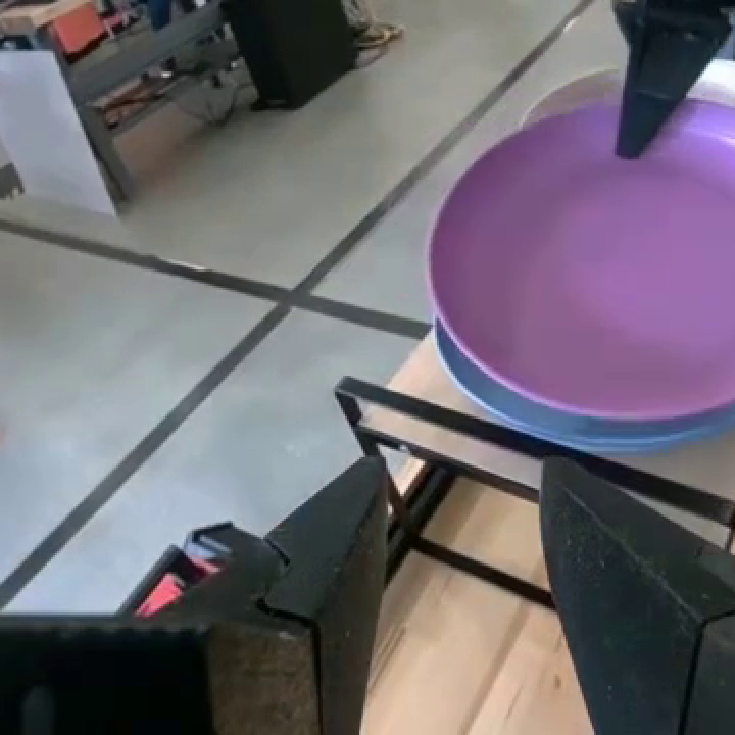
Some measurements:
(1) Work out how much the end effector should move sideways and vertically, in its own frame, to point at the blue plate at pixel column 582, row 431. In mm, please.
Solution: right: 66 / down: 70
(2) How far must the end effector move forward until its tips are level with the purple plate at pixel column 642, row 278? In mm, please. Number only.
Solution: 238
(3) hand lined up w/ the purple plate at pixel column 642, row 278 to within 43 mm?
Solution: Nope
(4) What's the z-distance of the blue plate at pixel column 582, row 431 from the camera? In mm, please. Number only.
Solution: 296
